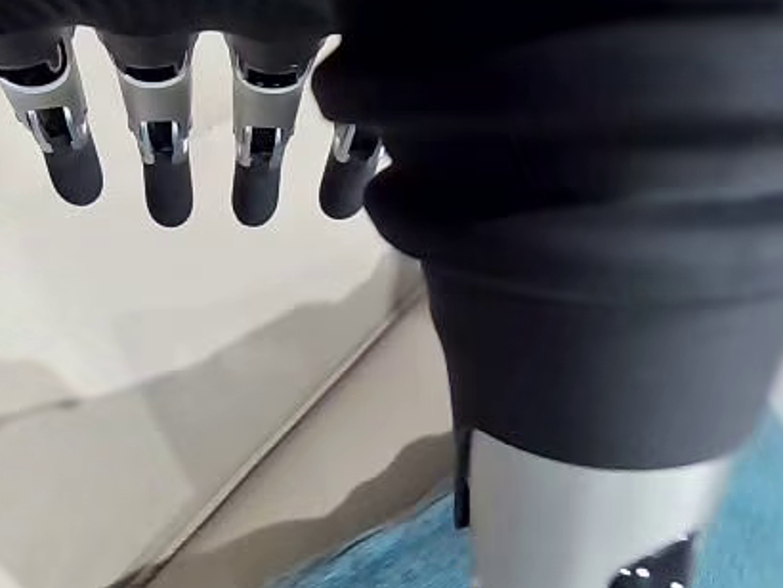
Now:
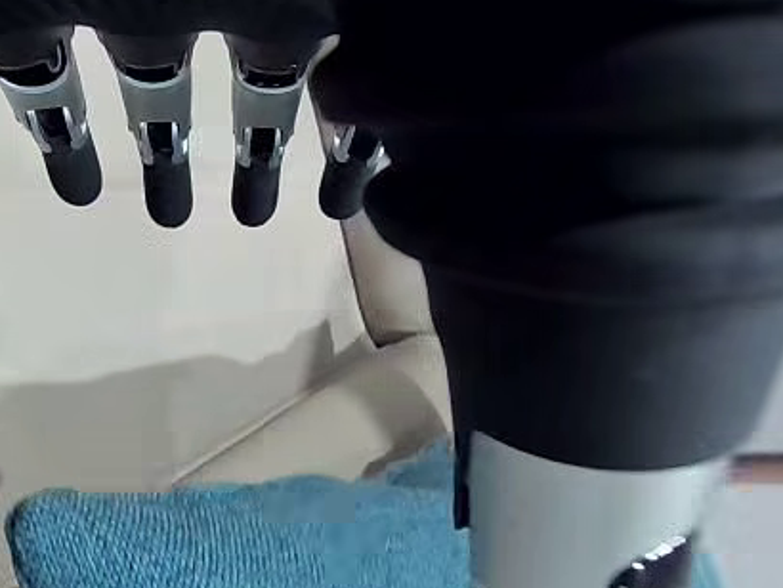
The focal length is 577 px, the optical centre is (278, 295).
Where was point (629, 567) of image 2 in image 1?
on the gripper
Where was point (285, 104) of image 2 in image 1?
on the gripper
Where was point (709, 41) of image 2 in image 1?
on the gripper
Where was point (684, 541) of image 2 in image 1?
on the gripper
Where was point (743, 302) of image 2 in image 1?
on the gripper
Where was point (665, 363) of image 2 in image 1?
on the gripper
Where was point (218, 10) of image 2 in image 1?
on the gripper
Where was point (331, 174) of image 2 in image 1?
on the gripper
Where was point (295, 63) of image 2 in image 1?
on the gripper
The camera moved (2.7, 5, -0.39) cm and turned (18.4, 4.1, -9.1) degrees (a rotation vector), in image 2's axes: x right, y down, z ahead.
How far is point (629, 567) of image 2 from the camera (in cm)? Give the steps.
Same point in image 1: it moves with the camera, so can't triangulate
Depth ≈ 6.5 cm
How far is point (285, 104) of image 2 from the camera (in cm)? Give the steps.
Same point in image 1: it moves with the camera, so can't triangulate
Depth ≈ 14.8 cm
